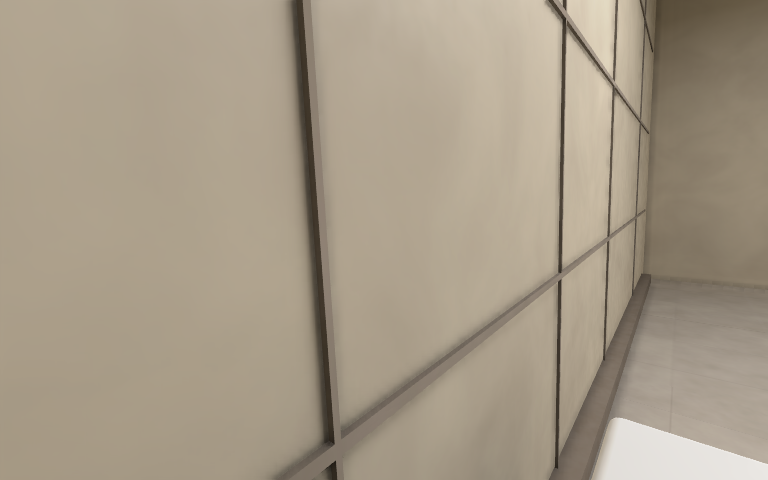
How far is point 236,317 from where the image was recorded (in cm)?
25.4

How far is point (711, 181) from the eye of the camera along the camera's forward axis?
9.383 feet

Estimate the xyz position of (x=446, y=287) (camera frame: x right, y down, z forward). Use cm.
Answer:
(8.8, 6.7, 48.4)

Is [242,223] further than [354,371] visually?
No

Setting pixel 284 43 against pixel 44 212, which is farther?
pixel 284 43

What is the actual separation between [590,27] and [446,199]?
1.039m

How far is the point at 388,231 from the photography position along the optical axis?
382 mm

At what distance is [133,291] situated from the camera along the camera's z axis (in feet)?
0.672

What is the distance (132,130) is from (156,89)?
1.18 inches

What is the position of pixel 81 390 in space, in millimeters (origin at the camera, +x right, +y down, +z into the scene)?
(-166, 83, 189)

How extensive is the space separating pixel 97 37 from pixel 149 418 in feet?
0.731

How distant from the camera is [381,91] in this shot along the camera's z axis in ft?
1.188

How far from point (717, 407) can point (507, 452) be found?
49.62 inches

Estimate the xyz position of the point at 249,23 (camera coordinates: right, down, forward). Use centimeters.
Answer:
(-9.8, -15.8, 25.1)

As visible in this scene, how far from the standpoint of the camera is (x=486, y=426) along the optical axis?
2.012 ft

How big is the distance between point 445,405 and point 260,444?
0.301m

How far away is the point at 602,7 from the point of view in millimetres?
1217

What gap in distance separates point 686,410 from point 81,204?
1898mm

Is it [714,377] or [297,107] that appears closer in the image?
[297,107]

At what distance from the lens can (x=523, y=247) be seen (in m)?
0.715

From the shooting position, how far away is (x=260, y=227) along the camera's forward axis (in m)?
0.265

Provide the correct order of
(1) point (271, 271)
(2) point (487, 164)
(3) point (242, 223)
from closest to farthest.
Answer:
1. (3) point (242, 223)
2. (1) point (271, 271)
3. (2) point (487, 164)

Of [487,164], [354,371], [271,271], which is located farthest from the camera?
[487,164]
